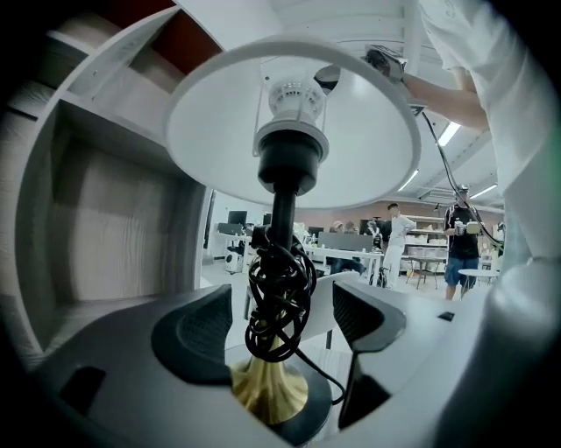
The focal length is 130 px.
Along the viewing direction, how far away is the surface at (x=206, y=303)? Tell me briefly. The surface at (x=206, y=303) appears at a camera distance of 6.6 cm.
